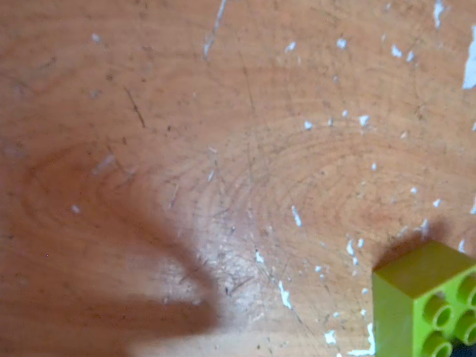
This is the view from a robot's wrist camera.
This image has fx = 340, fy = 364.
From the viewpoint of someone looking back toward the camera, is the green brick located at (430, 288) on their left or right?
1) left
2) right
1)

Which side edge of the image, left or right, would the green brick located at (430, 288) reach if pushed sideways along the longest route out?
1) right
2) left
2)

